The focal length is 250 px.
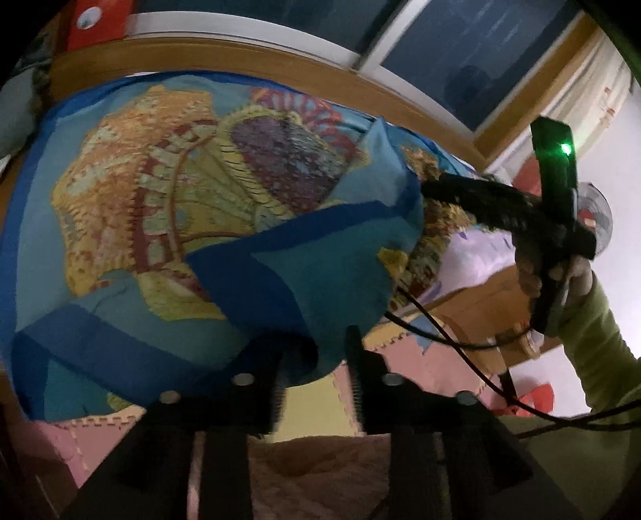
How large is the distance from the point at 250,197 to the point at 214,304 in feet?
0.364

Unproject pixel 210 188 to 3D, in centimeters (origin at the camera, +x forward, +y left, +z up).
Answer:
(20.0, 9.9, 7.4)

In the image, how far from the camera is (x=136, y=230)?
0.502 ft

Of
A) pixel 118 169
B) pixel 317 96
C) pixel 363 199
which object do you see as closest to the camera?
pixel 118 169

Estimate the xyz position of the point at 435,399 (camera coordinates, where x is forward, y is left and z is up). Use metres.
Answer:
(0.071, -0.041, -0.046)

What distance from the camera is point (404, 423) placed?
0.063 metres

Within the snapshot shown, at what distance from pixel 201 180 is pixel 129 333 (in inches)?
5.83

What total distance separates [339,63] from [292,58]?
0.637 ft

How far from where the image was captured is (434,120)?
1.990 feet

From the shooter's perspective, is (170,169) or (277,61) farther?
(277,61)

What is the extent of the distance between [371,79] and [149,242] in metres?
0.660

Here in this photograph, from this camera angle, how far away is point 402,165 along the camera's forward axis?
365 mm

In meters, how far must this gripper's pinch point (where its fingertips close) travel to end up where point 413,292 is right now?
0.163

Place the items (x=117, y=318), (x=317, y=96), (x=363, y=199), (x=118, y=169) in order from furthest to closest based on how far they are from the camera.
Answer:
(x=317, y=96) → (x=363, y=199) → (x=118, y=169) → (x=117, y=318)

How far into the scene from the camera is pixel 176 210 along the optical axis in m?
0.176

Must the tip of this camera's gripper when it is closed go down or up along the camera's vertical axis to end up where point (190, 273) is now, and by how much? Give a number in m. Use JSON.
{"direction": "up", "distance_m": 0.032}

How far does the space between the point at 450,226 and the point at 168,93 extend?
17.73 inches

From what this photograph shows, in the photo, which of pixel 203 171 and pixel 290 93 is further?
pixel 290 93

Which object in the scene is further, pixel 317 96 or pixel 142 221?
pixel 317 96

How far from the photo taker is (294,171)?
10.24 inches

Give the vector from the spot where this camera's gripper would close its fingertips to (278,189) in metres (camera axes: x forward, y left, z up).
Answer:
(0.106, 0.041, 0.115)

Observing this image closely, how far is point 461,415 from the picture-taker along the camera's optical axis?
2.42 inches

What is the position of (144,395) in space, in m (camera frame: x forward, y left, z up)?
(0.104, 0.103, -0.074)

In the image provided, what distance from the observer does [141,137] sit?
0.187m

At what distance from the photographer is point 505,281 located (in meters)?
1.009

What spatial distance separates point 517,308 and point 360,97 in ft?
4.318

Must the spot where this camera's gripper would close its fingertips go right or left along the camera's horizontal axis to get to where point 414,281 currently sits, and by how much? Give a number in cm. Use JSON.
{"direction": "right", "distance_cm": 10.6}
